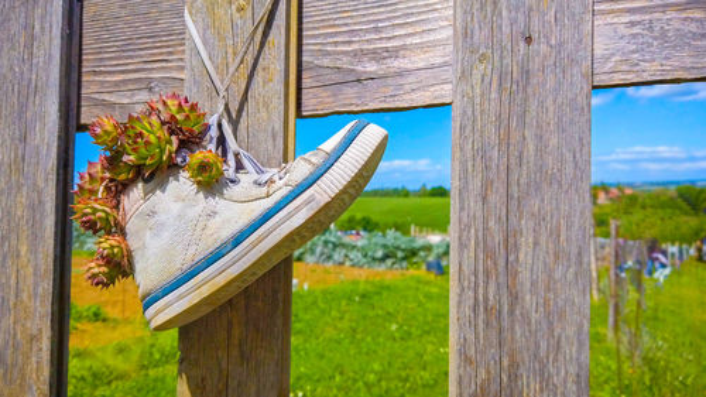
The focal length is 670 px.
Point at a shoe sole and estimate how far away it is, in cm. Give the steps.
Location: (274, 235)
Endpoints: (153, 328), (384, 144)
Size in pixels = √((384 - 153)² + (328 - 144)²) = 295 px
Physical size ≈ 22.9 cm
Depth = focal length × physical size / size in pixels = 670 × 22.9 / 295 = 52.0 cm
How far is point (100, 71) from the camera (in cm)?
68.4
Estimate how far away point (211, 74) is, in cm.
60.1
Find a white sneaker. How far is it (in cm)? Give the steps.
Location: (237, 222)
Endpoints: (136, 276), (384, 146)
Size in pixels = √((384 - 136)² + (276 - 146)²) = 280 px
Physical size ≈ 22.2 cm
Depth = focal length × physical size / size in pixels = 670 × 22.2 / 280 = 53.1 cm
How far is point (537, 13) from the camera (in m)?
0.520
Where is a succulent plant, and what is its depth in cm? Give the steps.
Location: (148, 143)
Endpoints: (132, 115), (161, 168)
Size in pixels = √((161 - 132)² + (168 - 115)²) = 60 px
Physical size ≈ 5.0 cm
Depth = focal length × physical size / size in pixels = 670 × 5.0 / 60 = 55.8 cm
